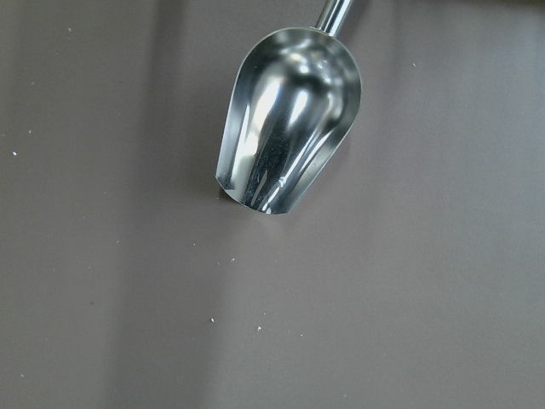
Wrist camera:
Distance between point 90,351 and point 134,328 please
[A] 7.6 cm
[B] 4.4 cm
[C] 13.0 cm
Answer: [B]
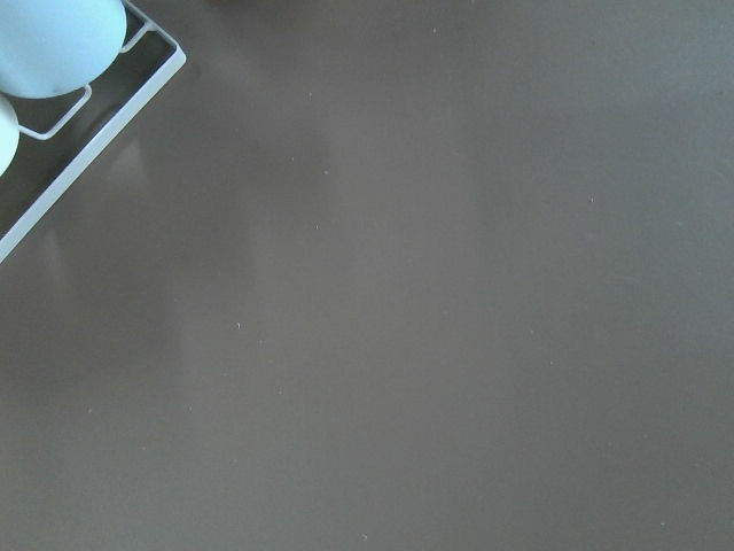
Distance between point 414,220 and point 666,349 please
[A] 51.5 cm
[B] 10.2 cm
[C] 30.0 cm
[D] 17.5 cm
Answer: [D]
